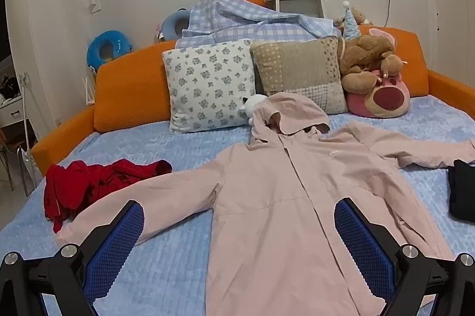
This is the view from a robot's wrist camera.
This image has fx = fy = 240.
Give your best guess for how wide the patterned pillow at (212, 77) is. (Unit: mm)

It's about 369 mm across.

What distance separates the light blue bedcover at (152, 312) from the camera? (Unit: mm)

Estimated at 317 mm.

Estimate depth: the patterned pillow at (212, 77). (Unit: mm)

It's about 960 mm away.

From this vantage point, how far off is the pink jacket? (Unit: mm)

Roughly 306 mm from the viewpoint.

